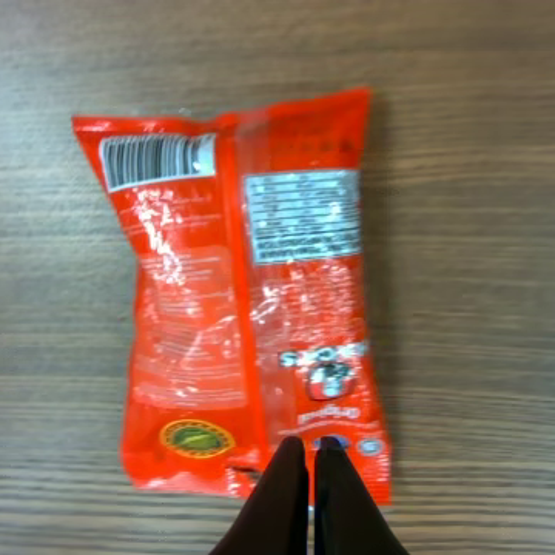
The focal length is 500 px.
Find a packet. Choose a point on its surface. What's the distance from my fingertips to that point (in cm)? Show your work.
Where the fingertips would meet: at (308, 459), depth ≈ 9.5 cm
Packet: at (230, 187), depth ≈ 17.5 cm
Forward = object depth − fingertip depth = 17.5 − 9.5 = 8.0 cm
Right of the fingertips ≈ -2.8 cm
Down from the fingertips ≈ -6.6 cm
Distance = √(forward² + right² + down²) = √(8.0² + (-2.8)² + (-6.6)²) = 10.7 cm
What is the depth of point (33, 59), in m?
0.211
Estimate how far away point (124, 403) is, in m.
0.227
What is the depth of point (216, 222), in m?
0.178
